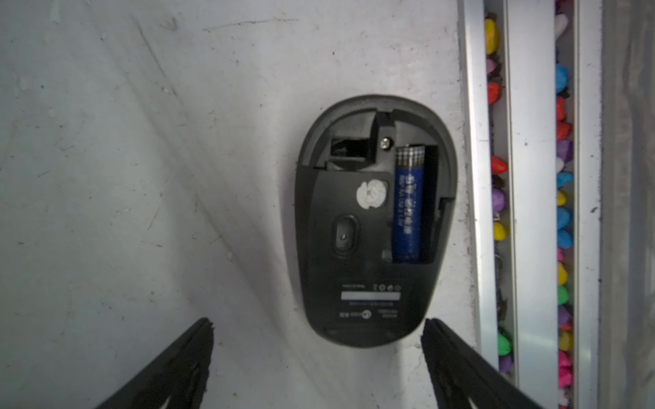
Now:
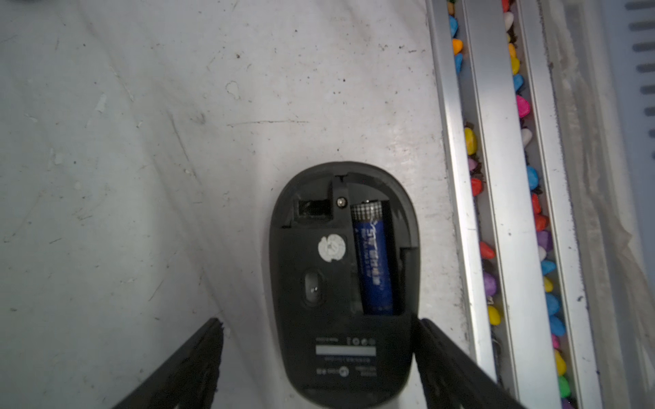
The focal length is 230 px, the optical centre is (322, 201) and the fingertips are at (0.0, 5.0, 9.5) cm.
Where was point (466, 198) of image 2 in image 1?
[481, 105]
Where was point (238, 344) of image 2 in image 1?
[241, 266]
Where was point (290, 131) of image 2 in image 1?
[277, 33]
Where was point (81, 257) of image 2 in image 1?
[72, 190]
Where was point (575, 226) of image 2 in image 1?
[602, 131]
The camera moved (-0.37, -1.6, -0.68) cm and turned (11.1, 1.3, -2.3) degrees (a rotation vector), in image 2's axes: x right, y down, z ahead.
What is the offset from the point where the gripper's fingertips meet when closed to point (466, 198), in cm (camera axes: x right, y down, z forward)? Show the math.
Match in image 1: (481, 105)
Lens distortion: small, but non-square pixels can throw off triangulation
Estimated depth ≈ 12.2 cm
Right of the camera = (x − centre x) × depth / focal length = (466 − 322) × 12.2 / 230 = 7.6 cm
Down from the camera = (y − centre y) × depth / focal length = (198 − 201) × 12.2 / 230 = -0.2 cm
Offset = (right, down, depth) − fingertips = (7.6, -0.2, 12.2) − (0.0, 5.0, 9.5) = (7.6, -5.2, 2.7) cm
Would closing now pinch that exact spot? no
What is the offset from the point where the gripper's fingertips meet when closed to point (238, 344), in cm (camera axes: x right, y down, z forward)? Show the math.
Match in image 1: (241, 266)
Lens distortion: small, but non-square pixels can throw off triangulation
Estimated depth ≈ 11.6 cm
Right of the camera ≈ -4.2 cm
Down from the camera ≈ 6.8 cm
Offset = (right, down, depth) − fingertips = (-4.2, 6.8, 11.6) − (0.0, 5.0, 9.5) = (-4.2, 1.8, 2.1) cm
Would closing now pinch that exact spot? no
